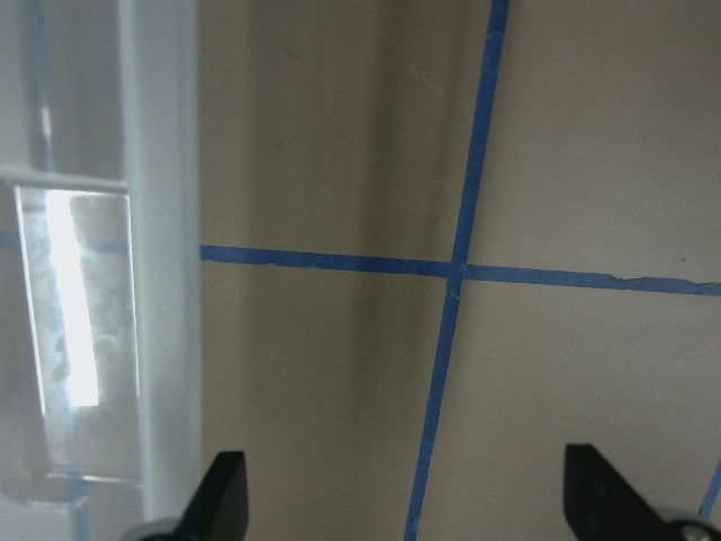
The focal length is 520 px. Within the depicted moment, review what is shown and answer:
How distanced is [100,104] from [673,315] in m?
0.375

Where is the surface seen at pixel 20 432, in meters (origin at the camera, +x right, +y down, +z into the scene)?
(-0.219, 0.104, 0.334)

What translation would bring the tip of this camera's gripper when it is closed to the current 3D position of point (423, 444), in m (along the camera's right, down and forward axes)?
(0.031, 0.065, 0.209)

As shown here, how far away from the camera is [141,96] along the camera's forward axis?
27.6cm

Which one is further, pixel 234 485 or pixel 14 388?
pixel 14 388

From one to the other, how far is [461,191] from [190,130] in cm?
15.6

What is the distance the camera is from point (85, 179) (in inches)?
11.30

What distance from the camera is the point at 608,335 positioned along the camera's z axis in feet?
1.159

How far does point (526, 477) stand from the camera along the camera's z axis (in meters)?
0.388

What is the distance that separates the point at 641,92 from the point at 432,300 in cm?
17.1

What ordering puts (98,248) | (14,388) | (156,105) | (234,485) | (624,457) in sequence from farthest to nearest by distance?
(624,457) → (14,388) → (98,248) → (156,105) → (234,485)

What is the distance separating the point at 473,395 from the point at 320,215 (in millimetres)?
163

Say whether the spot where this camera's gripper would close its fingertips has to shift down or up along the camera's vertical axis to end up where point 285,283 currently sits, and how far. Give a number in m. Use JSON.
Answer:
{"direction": "up", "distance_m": 0.050}

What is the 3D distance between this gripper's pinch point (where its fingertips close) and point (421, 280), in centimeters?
17.6

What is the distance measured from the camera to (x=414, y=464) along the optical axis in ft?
1.227

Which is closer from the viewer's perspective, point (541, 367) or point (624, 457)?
point (541, 367)

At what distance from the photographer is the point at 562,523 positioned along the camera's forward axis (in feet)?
1.334

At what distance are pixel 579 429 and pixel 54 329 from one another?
0.356 m

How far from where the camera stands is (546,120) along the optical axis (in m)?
0.301

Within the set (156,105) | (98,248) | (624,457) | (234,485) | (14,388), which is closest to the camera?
(234,485)

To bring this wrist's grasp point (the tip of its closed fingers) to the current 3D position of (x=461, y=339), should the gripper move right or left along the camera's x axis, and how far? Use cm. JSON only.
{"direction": "right", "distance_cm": 5.3}

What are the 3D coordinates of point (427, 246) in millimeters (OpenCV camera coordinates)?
(39, -15, 320)

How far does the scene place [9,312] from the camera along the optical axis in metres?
0.307

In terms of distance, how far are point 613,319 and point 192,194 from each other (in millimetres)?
279

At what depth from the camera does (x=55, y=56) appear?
265 mm

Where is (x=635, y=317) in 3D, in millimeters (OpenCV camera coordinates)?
(183, 31, 351)
